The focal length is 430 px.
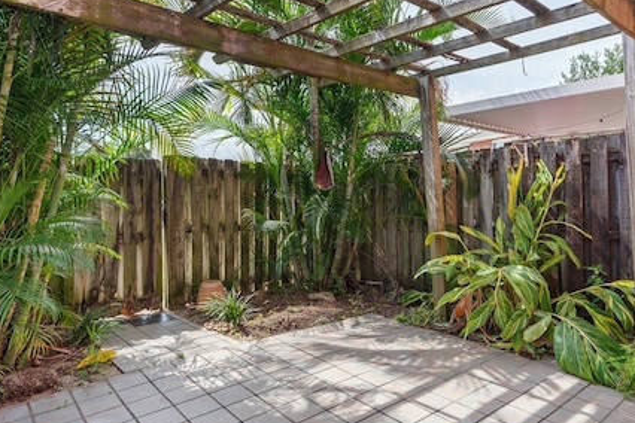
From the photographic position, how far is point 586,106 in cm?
662

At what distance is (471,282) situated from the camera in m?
3.43

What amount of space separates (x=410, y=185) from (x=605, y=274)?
1911 millimetres

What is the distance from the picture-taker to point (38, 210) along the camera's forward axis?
112 inches

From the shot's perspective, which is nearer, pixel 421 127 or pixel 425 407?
pixel 425 407

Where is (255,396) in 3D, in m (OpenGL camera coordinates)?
(-0.35, -1.08, -2.56)

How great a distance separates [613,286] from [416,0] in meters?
2.48

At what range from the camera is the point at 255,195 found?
506cm

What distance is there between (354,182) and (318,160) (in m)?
0.51

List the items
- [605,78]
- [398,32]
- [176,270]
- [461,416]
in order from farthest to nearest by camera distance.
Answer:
1. [605,78]
2. [176,270]
3. [398,32]
4. [461,416]

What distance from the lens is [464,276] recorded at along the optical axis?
360 centimetres

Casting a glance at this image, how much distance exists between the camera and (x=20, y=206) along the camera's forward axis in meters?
2.80

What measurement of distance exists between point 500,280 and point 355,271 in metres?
2.12

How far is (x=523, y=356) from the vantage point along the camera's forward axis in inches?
122

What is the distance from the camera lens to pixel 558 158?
3579 mm

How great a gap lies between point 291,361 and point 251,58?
2174mm

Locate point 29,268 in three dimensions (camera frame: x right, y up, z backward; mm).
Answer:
(-1845, -366, -2877)

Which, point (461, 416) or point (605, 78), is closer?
point (461, 416)

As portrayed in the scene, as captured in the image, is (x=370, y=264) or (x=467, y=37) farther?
(x=370, y=264)

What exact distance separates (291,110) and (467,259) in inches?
91.2

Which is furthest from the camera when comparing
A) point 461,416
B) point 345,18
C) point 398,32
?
point 345,18

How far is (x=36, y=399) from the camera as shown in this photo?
2593 millimetres

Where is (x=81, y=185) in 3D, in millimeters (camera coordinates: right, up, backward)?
(-1784, 201, -3367)
